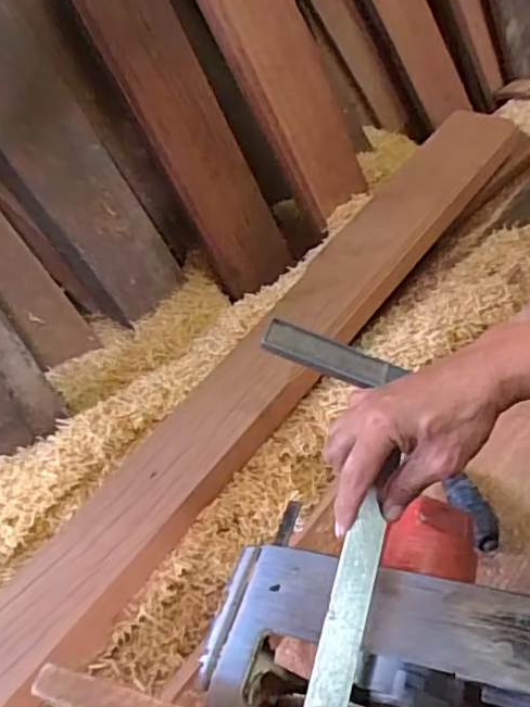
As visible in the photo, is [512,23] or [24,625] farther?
[512,23]

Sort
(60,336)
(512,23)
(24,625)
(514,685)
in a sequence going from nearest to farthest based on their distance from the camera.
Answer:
1. (514,685)
2. (24,625)
3. (60,336)
4. (512,23)

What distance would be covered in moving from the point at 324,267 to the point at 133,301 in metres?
0.34

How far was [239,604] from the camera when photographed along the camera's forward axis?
1.579 ft

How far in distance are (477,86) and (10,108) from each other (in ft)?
3.29

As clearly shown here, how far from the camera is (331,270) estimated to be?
1.09 meters

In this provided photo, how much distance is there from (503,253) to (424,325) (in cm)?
28.2

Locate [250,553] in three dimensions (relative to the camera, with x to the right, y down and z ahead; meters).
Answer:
(-0.011, 0.157, 0.504)

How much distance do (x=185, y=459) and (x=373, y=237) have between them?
50.8cm

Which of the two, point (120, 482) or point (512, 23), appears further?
point (512, 23)

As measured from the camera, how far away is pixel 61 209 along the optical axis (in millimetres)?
1073

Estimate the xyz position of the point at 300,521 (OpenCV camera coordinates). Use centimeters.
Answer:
(5.0, 23.8, 90.2)

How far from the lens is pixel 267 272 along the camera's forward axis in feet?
4.22

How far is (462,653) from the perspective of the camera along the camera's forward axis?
0.41m

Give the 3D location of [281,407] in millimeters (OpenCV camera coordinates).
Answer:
(27, 84, 986)

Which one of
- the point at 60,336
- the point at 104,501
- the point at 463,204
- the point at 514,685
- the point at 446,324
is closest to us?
the point at 514,685

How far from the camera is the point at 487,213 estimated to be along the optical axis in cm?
124.9

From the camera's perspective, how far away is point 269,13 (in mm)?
1121

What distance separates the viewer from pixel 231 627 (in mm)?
469

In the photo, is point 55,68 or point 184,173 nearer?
point 55,68

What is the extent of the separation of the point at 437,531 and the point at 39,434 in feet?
2.31

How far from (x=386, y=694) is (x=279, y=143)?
98.6 centimetres

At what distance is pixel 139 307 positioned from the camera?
3.855 feet
